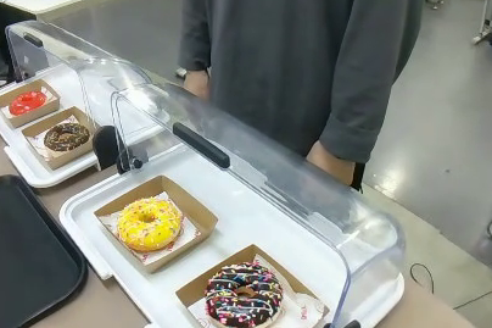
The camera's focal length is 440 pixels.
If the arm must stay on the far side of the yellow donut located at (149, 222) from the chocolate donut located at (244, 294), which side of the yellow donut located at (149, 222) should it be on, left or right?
left

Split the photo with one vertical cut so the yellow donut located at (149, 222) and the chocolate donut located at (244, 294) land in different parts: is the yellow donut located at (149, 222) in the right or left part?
left

